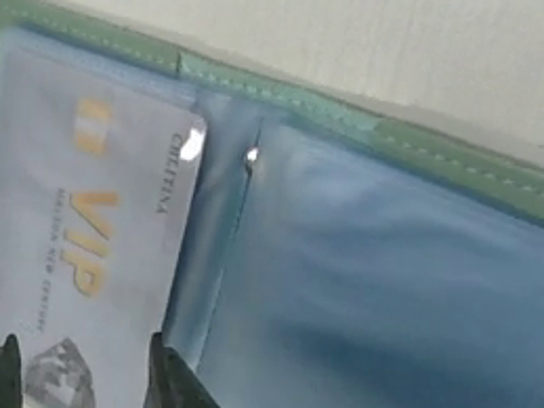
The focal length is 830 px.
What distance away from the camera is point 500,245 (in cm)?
14.4

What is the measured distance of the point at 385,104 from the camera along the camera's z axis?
6.26 inches

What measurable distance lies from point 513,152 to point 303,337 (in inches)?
2.00

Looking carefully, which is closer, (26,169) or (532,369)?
(532,369)

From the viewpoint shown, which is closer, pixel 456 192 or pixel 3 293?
pixel 456 192

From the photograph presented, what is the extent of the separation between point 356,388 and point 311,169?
4.3 cm

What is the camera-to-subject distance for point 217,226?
170 millimetres

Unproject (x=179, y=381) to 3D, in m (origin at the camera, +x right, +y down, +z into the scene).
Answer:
(-0.014, 0.026, 0.121)

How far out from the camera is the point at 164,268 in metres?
0.177

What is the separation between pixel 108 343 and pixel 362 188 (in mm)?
73

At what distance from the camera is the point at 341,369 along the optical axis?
163 millimetres

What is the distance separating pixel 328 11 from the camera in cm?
16.0

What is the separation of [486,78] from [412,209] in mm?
25

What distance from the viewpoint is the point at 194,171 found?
0.169 m

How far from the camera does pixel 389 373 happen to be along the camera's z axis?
15.8 centimetres

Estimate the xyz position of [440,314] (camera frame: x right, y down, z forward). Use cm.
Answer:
(2.9, 2.0, 15.1)

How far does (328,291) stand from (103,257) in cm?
5.4

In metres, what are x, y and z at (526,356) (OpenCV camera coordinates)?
(0.042, 0.026, 0.146)

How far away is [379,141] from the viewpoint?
0.154 metres

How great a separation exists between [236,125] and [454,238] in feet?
0.153
